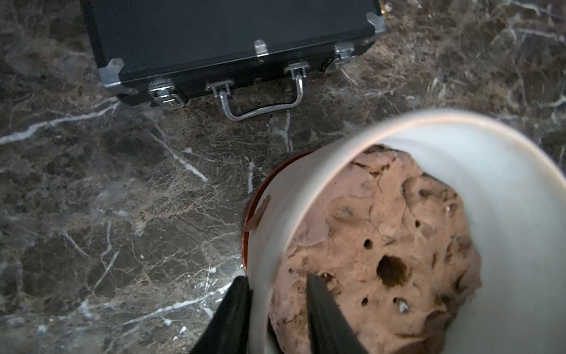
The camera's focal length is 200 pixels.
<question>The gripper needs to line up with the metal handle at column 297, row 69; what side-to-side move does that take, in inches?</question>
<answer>0.9 in right, roughly.</answer>
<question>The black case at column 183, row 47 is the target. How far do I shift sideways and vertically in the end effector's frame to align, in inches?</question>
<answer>Move 3.6 in left and 4.0 in up.</answer>
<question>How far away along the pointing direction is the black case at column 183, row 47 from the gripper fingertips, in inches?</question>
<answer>I'd say 6.3 in.</answer>
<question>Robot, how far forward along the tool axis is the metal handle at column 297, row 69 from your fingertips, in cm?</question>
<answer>Roughly 20.9 cm ahead of the tips.</answer>
